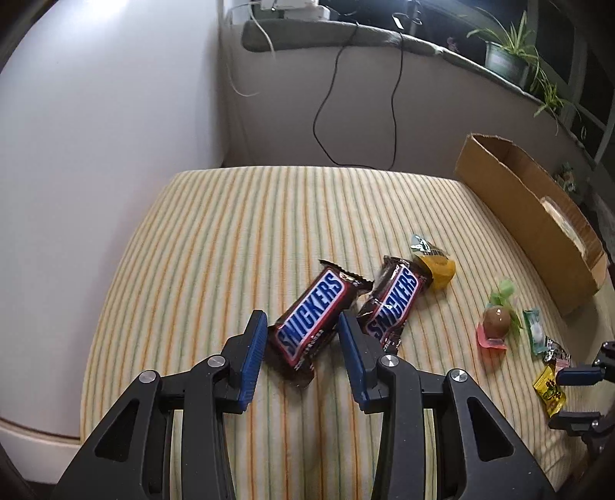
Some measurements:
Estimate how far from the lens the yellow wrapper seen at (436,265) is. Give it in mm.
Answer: Roughly 149 millimeters.
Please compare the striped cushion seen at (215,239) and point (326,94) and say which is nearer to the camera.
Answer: That's the striped cushion seen at (215,239).
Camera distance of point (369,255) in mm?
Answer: 174 millimeters.
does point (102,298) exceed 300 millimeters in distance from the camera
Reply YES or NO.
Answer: NO
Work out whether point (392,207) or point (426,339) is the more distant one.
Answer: Point (392,207) is the farther one.
